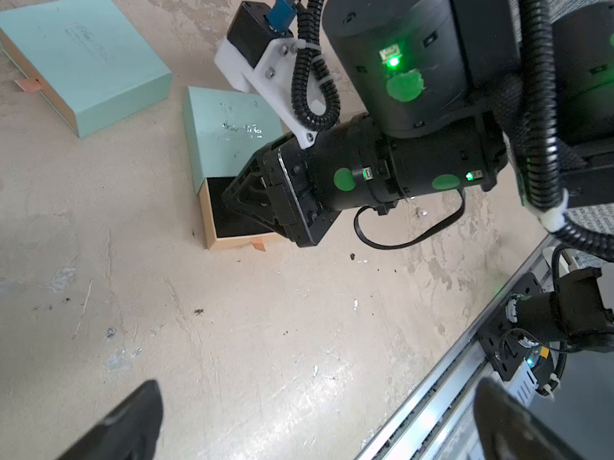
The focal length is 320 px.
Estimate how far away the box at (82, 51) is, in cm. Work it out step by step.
Physical size: about 8.8 cm
Edges: (41, 87), (124, 17)
Size in the image = sqrt((124 - 41)^2 + (87 - 17)^2) = 109 px
Distance from the camera = focal length * physical size / size in the image = 320 * 8.8 / 109 = 25.8 cm
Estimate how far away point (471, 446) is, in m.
0.356
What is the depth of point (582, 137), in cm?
12.4
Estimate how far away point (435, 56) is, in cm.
11.3
